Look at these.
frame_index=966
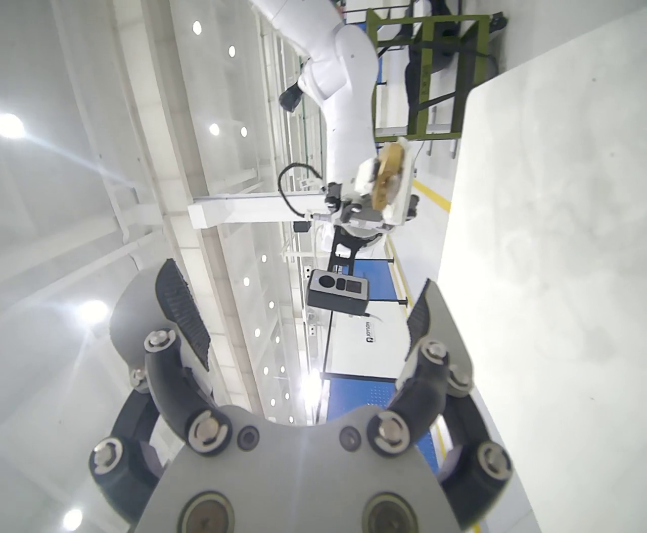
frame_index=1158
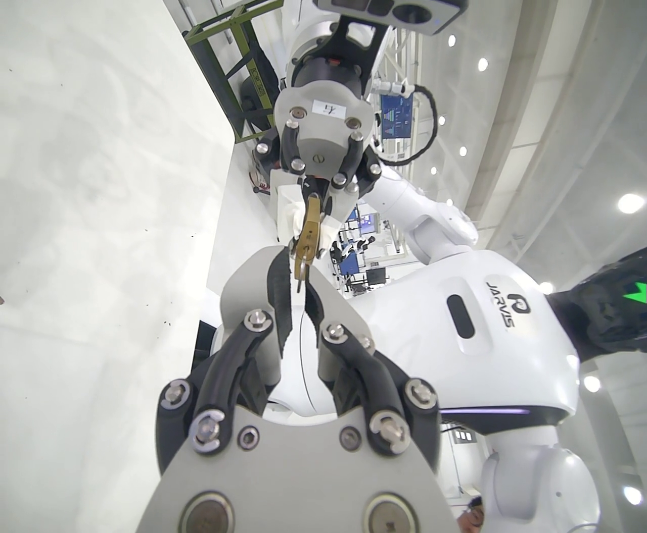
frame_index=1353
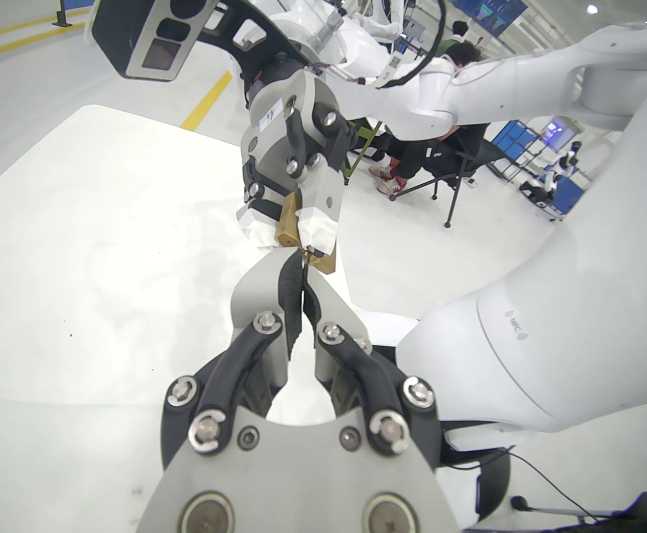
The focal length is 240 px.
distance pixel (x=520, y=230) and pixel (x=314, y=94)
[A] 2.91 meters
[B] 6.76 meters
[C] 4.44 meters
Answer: C
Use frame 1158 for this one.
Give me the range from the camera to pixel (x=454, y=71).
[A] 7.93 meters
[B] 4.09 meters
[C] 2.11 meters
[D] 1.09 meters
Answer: B
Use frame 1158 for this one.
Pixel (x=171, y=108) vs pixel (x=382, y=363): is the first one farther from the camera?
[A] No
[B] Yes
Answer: B
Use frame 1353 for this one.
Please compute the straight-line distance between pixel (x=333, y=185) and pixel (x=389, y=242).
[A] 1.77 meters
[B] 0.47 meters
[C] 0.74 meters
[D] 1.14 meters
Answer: A
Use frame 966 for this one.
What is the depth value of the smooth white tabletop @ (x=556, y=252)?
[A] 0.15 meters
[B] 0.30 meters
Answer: B
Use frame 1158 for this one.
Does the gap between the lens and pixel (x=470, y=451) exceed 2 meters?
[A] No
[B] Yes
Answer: B
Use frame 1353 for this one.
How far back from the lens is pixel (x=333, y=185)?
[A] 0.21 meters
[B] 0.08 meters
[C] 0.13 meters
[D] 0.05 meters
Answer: C
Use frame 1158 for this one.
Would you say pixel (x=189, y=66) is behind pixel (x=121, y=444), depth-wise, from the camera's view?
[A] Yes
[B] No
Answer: A
